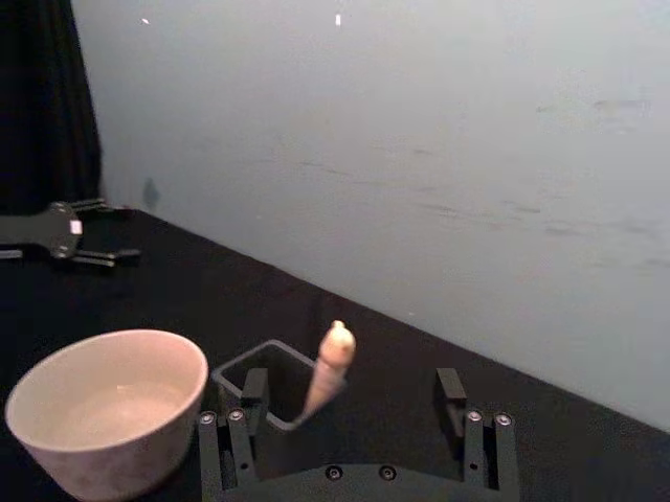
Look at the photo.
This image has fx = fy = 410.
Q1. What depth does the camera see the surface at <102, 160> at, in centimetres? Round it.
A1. 97 cm from the camera.

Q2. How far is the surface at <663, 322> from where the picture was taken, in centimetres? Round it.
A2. It's 37 cm away.

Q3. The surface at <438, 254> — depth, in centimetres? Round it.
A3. 49 cm from the camera.

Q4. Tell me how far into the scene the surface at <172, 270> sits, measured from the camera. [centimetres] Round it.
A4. That's 64 cm.

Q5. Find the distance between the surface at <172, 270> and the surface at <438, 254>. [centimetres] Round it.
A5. ~40 cm

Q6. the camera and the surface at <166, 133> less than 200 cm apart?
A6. yes

